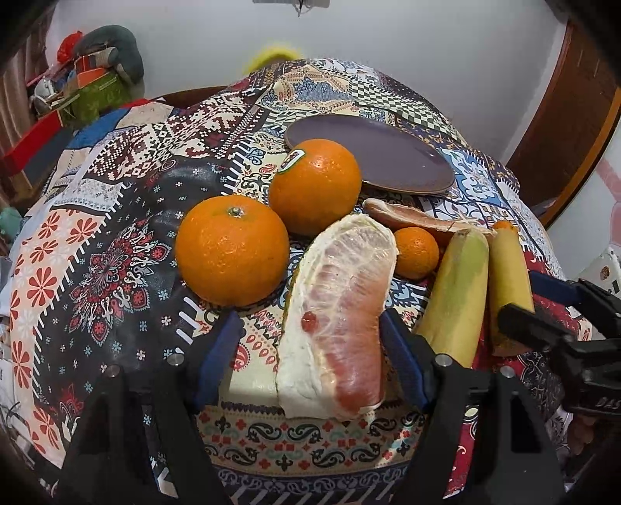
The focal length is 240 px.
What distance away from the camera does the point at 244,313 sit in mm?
122

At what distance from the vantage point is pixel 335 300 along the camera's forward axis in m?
0.112

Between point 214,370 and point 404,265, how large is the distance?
0.399ft

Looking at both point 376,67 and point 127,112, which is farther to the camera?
point 376,67

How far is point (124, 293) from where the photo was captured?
111 mm

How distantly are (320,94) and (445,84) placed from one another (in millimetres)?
1448

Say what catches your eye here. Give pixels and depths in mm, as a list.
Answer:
- pomelo wedge (342, 311): 110 mm

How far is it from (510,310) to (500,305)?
0.068 feet

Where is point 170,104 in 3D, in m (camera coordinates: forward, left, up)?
(0.670, 0.538, 0.557)

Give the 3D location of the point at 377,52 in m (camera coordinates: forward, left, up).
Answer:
(1.025, -0.397, 1.189)

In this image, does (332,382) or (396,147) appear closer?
(332,382)

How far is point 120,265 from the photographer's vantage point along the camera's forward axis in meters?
0.119

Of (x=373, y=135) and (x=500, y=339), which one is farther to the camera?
(x=373, y=135)

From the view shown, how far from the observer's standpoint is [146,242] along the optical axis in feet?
0.446

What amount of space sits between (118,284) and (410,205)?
0.241 metres

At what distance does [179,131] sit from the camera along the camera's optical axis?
0.237 m

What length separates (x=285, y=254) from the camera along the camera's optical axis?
0.405 feet

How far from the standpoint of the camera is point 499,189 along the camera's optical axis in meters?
0.300
